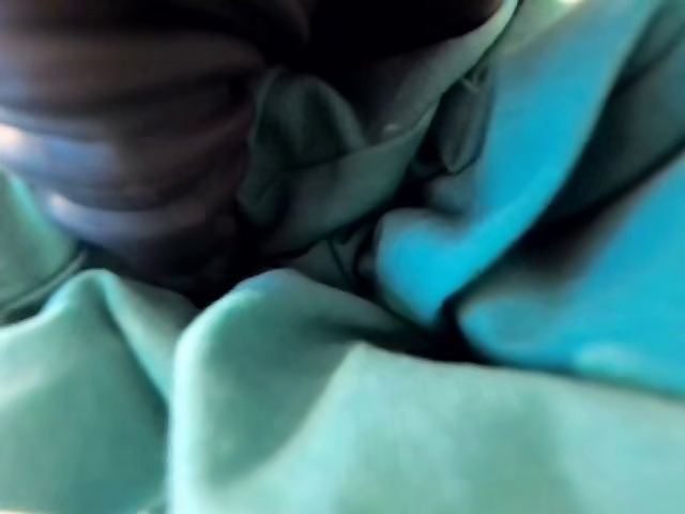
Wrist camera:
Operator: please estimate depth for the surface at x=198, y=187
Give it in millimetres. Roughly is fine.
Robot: 70 millimetres
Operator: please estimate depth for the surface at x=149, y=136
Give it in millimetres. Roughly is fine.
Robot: 58 millimetres
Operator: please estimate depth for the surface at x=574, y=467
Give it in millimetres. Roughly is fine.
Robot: 39 millimetres
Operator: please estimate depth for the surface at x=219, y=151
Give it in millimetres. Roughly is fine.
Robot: 68 millimetres
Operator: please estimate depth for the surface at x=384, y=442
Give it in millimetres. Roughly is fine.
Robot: 41 millimetres
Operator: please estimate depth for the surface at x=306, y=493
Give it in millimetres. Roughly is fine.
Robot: 39 millimetres
